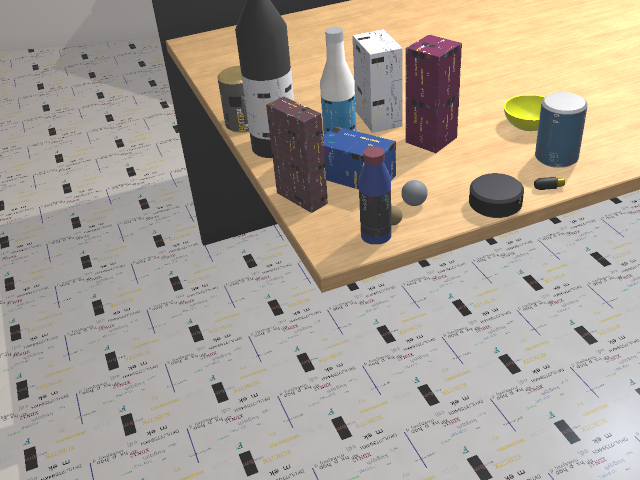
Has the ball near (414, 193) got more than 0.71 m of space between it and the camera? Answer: yes
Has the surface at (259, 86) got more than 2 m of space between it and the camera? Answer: no
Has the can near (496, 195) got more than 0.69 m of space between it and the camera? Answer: yes
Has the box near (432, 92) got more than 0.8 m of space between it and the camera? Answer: yes
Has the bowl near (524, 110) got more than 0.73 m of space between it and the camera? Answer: yes
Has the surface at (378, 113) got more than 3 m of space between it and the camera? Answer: no
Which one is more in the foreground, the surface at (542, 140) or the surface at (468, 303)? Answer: the surface at (542, 140)
